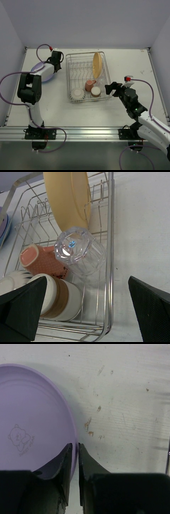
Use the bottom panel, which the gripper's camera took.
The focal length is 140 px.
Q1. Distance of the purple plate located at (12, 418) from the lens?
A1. 19.9 cm

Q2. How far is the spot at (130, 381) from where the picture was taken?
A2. 19.3 cm

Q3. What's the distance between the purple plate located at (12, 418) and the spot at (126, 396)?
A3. 16.7 cm

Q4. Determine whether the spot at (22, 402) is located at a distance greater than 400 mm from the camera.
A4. Nope

